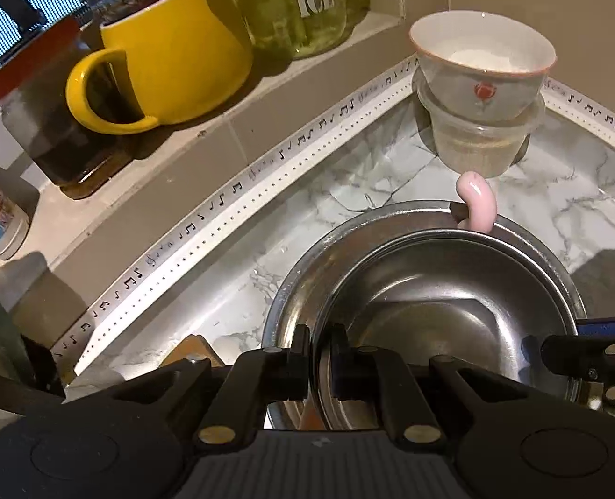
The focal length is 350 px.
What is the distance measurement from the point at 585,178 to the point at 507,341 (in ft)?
0.74

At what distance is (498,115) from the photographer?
0.21 metres

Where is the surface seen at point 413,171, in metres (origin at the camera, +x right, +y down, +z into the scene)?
(0.096, -0.072, 0.305)

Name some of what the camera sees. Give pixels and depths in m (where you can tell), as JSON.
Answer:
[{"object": "yellow mug", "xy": [174, 54], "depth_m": 0.161}, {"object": "small steel bowl", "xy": [445, 311], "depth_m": 0.168}, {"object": "pink hooked handle", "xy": [478, 204], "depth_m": 0.160}, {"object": "larger steel bowl", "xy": [305, 283], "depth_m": 0.166}, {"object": "white flowered bowl", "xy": [482, 64]}]

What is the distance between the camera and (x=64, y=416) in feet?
0.18

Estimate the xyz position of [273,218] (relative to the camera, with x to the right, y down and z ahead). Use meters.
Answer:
(-0.026, -0.024, 0.271)

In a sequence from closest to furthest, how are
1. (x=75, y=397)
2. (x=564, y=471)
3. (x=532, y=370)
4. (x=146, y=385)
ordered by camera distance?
(x=564, y=471) → (x=146, y=385) → (x=532, y=370) → (x=75, y=397)

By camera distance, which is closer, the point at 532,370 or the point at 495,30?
the point at 532,370

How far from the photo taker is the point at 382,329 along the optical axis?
0.551ft

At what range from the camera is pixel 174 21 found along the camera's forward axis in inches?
5.81

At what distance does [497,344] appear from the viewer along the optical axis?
156 mm

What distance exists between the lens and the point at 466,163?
277 mm

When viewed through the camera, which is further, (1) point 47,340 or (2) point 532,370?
(1) point 47,340

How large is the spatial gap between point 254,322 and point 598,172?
0.34 m

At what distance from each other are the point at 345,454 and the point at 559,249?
0.27 metres

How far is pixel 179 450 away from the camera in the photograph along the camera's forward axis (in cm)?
5.3

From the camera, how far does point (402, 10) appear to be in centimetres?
23.8
